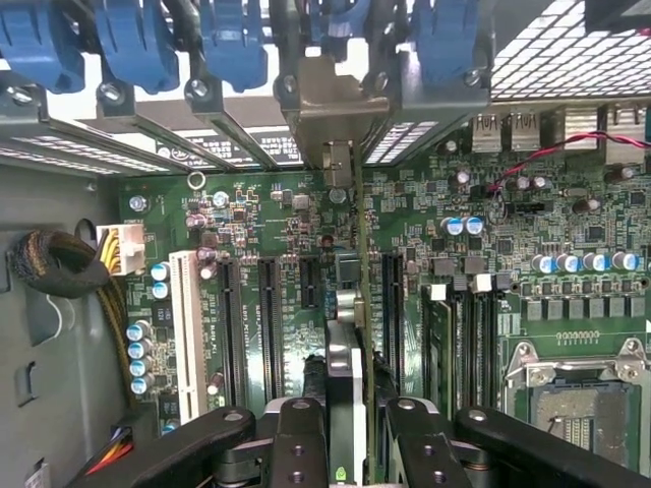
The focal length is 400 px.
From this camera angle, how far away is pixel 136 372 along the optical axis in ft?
0.647

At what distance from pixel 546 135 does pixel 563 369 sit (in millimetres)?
117

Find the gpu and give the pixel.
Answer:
(346, 351)

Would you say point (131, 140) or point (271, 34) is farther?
point (131, 140)

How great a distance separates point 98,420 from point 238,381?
0.067 m

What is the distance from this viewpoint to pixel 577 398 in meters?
0.204

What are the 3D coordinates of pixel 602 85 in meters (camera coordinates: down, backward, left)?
(-0.061, -0.148, -0.104)

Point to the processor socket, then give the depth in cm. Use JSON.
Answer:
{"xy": [580, 408], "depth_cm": 20.5}

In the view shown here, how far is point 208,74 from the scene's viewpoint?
8.8cm

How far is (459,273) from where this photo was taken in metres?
0.201

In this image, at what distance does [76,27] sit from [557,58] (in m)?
0.126

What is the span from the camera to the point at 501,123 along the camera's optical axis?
0.609 ft

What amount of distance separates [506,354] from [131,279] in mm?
195

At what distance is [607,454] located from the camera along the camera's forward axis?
0.679 ft

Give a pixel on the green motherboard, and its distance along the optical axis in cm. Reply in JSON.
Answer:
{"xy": [255, 208], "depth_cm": 20.0}

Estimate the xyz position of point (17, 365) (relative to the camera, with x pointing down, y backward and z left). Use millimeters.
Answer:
(42, -143, 111)

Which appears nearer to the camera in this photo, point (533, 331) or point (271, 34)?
point (271, 34)

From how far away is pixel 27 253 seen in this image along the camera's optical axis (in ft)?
0.456

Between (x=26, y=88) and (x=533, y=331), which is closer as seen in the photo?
(x=26, y=88)

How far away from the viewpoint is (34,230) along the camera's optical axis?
152 millimetres
